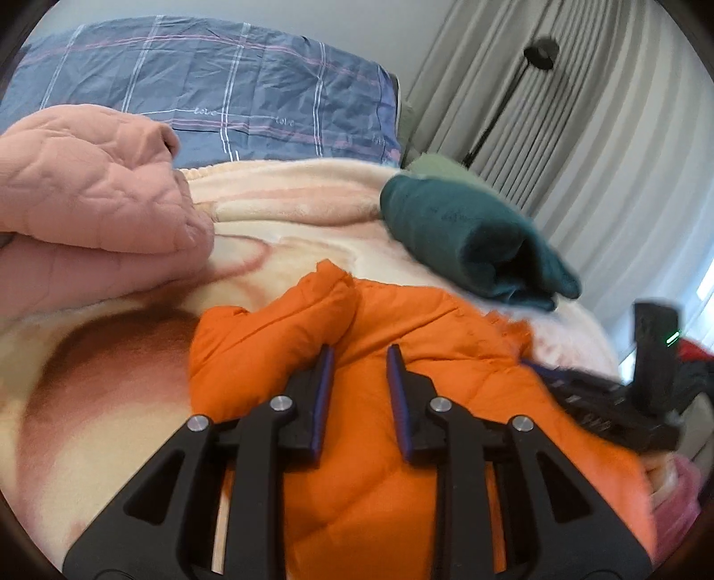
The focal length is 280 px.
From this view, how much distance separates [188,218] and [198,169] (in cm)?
36.4

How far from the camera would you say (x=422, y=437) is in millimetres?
66

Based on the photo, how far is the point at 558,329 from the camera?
30.3 cm

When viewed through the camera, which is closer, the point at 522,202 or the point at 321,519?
the point at 321,519

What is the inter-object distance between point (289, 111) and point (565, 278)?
0.82 m

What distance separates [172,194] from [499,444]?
195mm

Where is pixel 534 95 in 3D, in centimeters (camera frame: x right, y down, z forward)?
(71.3, -76.0, 72.3)

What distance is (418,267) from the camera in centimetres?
33.8

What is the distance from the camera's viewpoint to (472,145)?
3.359 ft

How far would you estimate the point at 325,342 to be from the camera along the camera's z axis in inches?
4.31

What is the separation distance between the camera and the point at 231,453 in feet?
0.20

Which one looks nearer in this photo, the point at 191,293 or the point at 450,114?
the point at 191,293

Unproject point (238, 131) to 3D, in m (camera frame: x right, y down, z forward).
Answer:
(-0.318, -0.410, 0.603)

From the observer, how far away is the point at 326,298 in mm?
118

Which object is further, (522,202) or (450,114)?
(450,114)

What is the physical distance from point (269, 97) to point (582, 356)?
0.95m

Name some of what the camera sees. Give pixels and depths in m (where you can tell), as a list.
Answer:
- folded pink quilted garment [89,214]
- orange quilted puffer jacket [446,357]: 0.121 m
- blue plaid pillow [201,89]: 0.522 m
- floor lamp [540,54]
- folded dark green fleece [469,237]: 0.272 m

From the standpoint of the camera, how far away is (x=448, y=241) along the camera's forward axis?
29.6 centimetres
